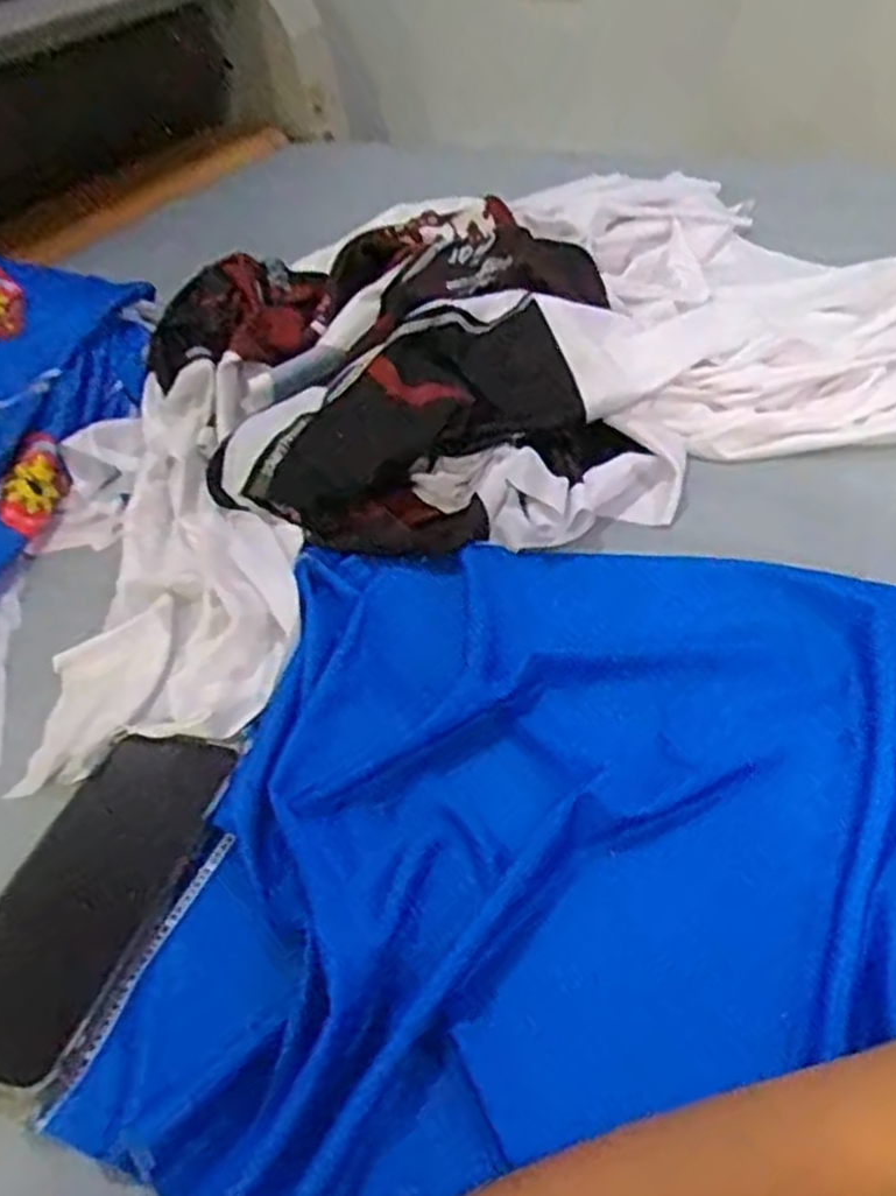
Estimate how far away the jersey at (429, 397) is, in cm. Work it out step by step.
Opposite edges: (157, 385), (598, 269)
Physical size ≈ 33.8 cm
Size in the image = sqrt((598 - 157)^2 + (385 - 269)^2) = 456 px
Focal length ≈ 900 px
Depth = focal length * physical size / size in the image = 900 * 33.8 / 456 = 66.7 cm
